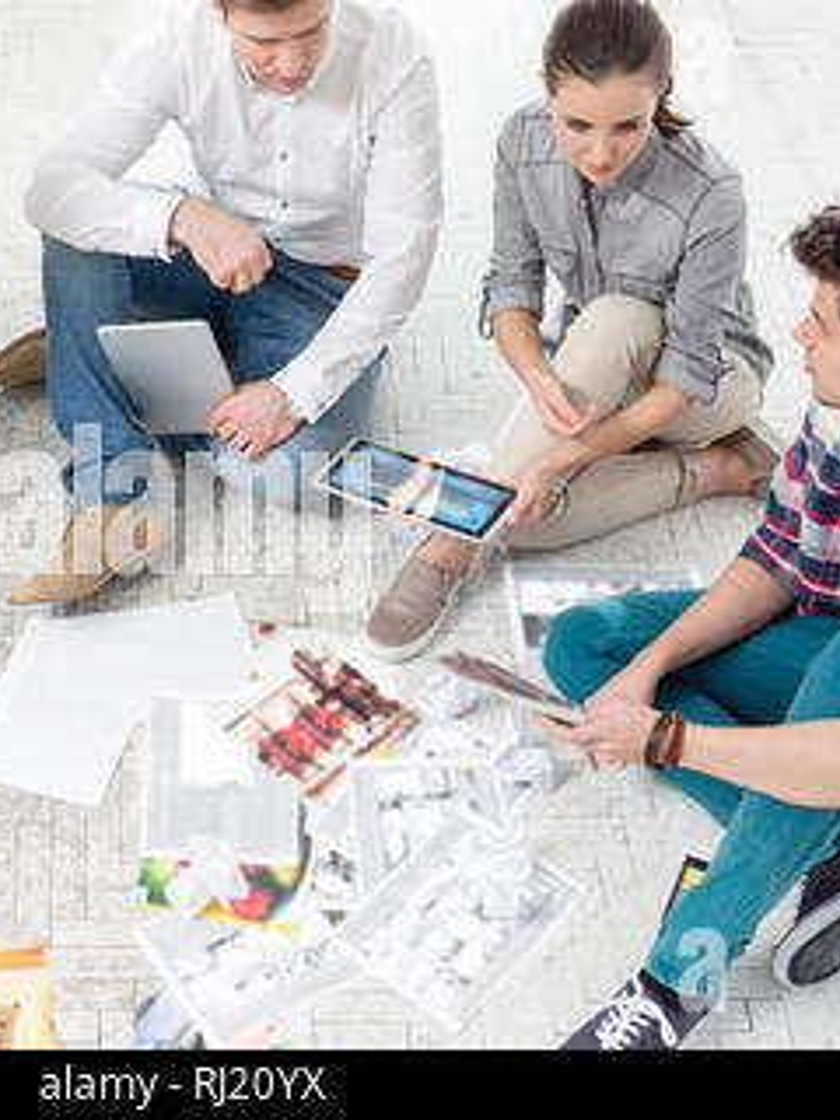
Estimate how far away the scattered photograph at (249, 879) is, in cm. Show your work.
Edge pixels: (137, 886), (310, 871)
Real size ≈ 22.5 cm
Size in the image = sqrt((310 - 137)^2 + (886 - 871)^2) = 174 px
Focal length ≈ 1620 px
Depth = focal length * real size / size in the image = 1620 * 22.5 / 174 = 209.5 cm
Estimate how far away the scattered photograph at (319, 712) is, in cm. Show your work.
Edge pixels: (291, 649), (388, 745)
Real size ≈ 19.5 cm
Size in the image = sqrt((388 - 291)^2 + (745 - 649)^2) = 136 px
Depth = focal length * real size / size in the image = 1620 * 19.5 / 136 = 232.3 cm
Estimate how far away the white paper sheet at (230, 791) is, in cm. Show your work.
Edge pixels: (196, 701), (196, 851)
Real size ≈ 20.5 cm
Size in the image = 851 - 701 = 150 px
Depth = focal length * real size / size in the image = 1620 * 20.5 / 150 = 221.4 cm
